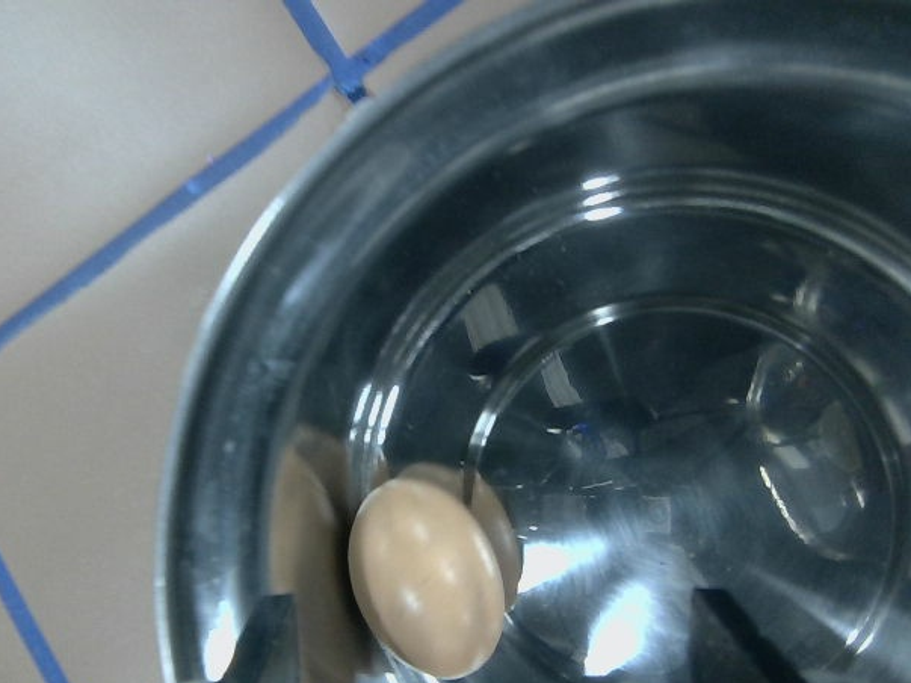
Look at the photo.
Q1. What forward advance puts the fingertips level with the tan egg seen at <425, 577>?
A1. about 4.0 cm

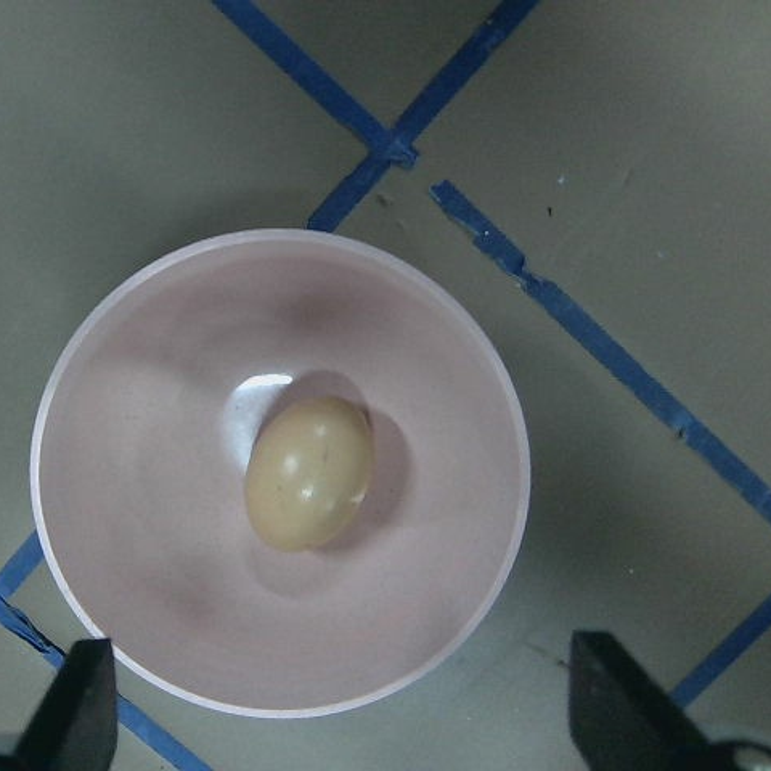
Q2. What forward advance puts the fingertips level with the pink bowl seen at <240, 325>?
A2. about 11.3 cm

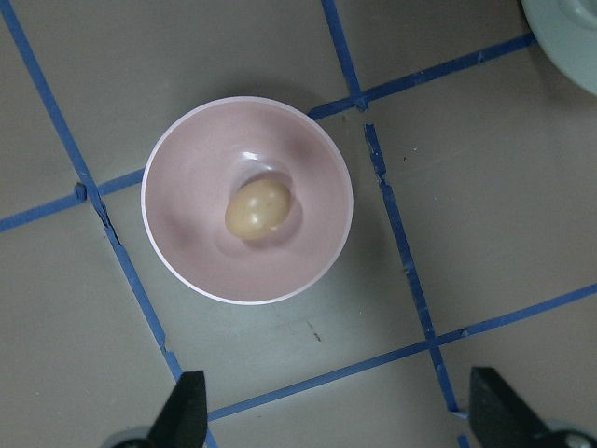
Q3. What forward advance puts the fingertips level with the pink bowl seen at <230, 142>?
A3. about 18.8 cm

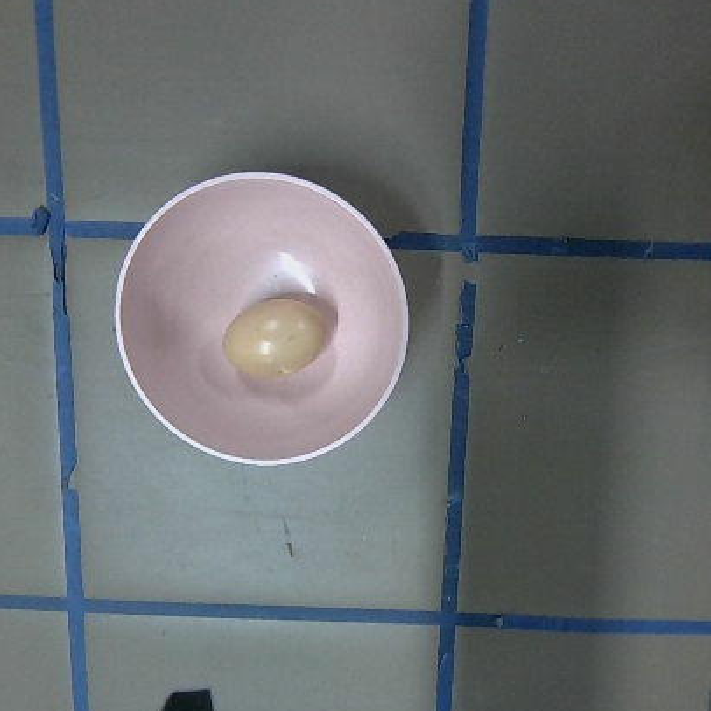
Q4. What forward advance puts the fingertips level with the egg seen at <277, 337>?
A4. about 26.7 cm

